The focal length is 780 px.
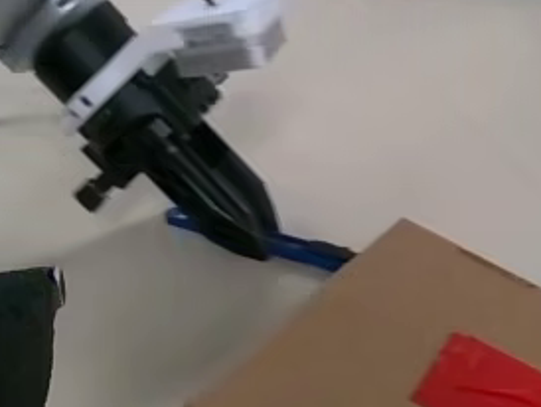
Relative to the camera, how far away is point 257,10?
332 mm

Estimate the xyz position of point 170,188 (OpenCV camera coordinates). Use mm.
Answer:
(-46, -7, 356)

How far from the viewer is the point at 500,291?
1.004 ft

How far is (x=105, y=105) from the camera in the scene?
0.34m

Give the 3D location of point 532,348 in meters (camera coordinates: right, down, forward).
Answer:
(0.095, 0.052, 0.279)

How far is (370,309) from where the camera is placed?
0.921 ft

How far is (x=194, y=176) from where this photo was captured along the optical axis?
0.35m

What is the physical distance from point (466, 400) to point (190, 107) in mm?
177

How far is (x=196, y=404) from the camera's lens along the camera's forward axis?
228mm

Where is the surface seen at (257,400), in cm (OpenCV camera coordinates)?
(-0.4, 5.9, 23.4)

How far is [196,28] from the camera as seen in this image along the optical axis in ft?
1.09

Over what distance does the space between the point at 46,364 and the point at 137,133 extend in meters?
0.25

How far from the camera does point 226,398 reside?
23.3 cm

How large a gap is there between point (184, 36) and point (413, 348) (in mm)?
165

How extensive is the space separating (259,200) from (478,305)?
0.13 metres

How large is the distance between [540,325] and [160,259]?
0.17m

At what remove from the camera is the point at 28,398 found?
0.297 feet
